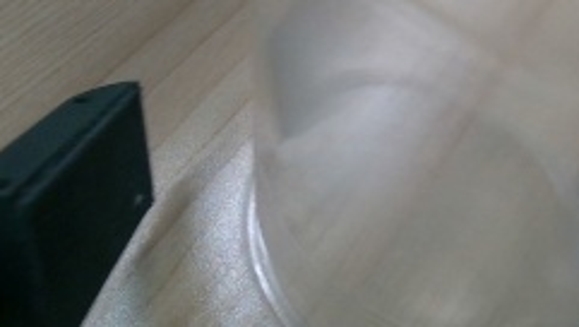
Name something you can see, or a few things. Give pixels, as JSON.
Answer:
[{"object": "clear plastic cup", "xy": [452, 164]}]

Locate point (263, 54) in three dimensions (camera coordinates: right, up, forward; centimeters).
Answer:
(-0.6, 2.6, 12.1)

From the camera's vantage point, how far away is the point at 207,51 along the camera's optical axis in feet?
0.42

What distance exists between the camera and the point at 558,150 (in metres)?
0.10

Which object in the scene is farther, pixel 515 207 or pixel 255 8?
pixel 255 8

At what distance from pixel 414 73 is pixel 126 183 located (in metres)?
0.06

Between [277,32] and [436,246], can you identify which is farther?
[277,32]

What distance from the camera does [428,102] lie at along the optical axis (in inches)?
4.05

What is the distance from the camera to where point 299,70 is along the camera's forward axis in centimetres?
11.1

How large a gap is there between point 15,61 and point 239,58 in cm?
5.4

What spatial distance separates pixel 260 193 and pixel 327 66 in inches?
1.20

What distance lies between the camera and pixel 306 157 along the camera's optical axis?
0.324 ft

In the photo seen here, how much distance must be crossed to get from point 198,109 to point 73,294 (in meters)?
0.06

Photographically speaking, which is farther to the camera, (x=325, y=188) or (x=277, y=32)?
(x=277, y=32)

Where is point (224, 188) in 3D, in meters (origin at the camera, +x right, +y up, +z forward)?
(-0.014, -0.005, 0.115)

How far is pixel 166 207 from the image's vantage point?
115 millimetres

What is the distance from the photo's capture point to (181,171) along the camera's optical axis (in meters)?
0.12

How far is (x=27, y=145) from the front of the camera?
72mm
